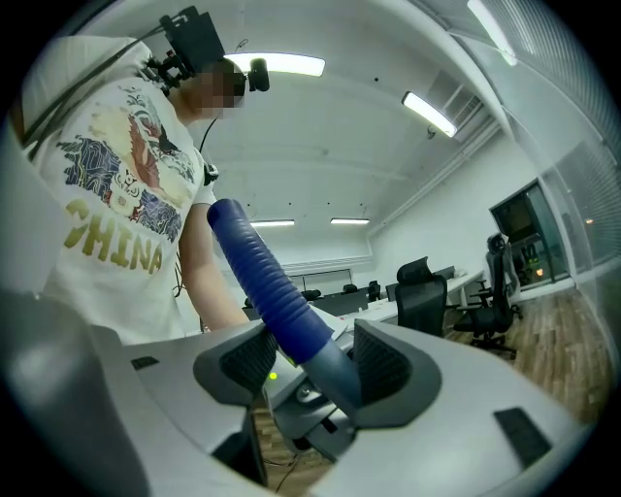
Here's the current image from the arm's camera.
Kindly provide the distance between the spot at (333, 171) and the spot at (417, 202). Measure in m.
2.593 m
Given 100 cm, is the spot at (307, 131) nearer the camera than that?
No
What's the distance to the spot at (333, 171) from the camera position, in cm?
326.4 cm
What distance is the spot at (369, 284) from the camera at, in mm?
4725 mm
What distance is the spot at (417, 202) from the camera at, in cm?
358.4 cm
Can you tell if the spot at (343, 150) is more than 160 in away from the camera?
No
